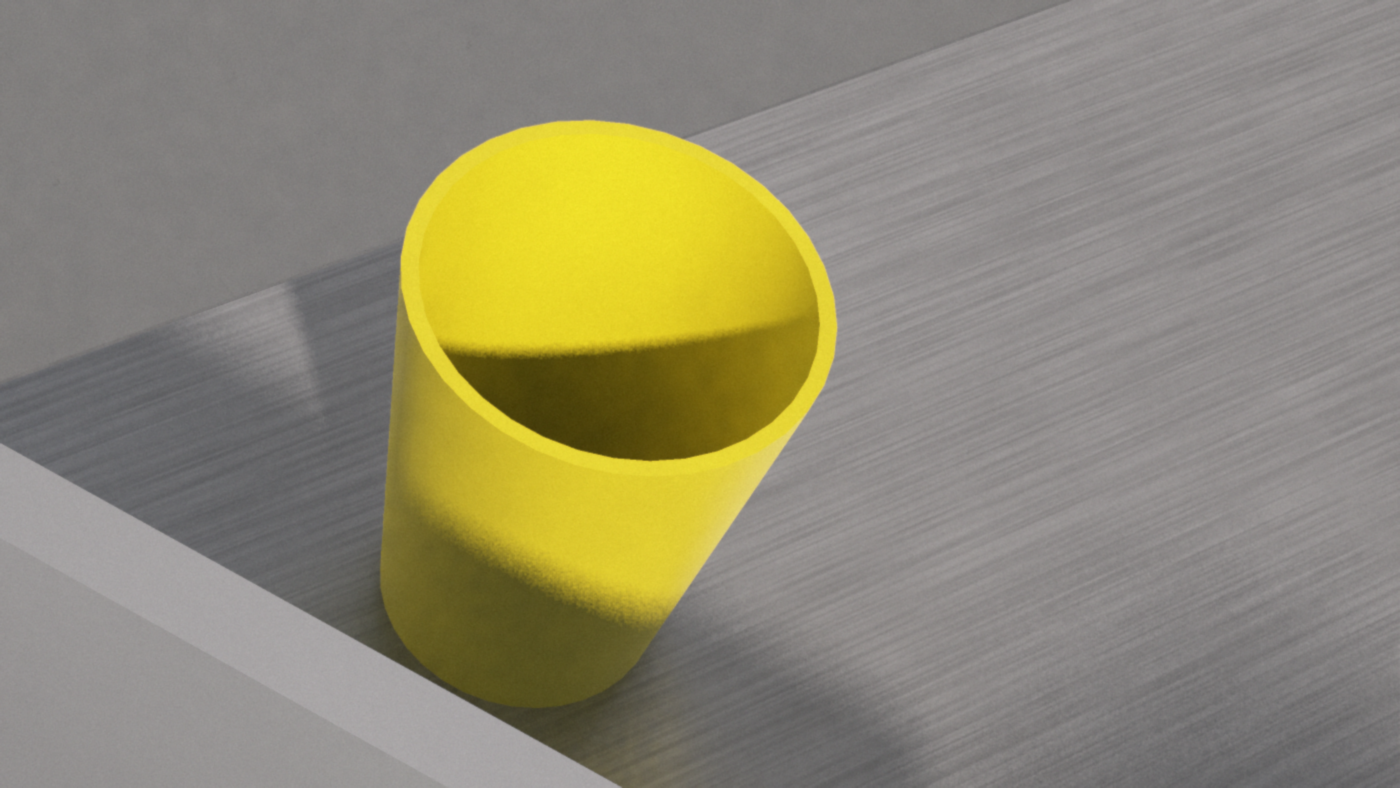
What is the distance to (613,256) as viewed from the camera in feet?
2.235

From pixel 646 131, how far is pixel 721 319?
0.038 meters

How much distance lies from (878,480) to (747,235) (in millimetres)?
95

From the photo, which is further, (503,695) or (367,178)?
(367,178)

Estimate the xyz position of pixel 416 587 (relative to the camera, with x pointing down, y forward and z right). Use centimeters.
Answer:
(3.4, 67.9, -5.0)

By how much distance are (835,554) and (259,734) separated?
9.91 inches

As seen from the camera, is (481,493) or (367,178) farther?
(367,178)

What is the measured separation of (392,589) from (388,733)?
206 millimetres

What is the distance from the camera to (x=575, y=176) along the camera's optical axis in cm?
66.7

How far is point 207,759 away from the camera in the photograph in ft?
1.657

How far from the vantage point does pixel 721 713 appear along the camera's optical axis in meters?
0.705

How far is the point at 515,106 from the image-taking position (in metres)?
1.780

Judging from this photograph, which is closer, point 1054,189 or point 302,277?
point 302,277

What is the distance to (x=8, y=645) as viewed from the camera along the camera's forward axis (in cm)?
50.8

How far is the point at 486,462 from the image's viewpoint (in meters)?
0.629

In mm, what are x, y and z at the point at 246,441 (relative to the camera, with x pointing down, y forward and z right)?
(9, 717, -85)

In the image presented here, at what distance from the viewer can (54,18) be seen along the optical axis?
1.748m
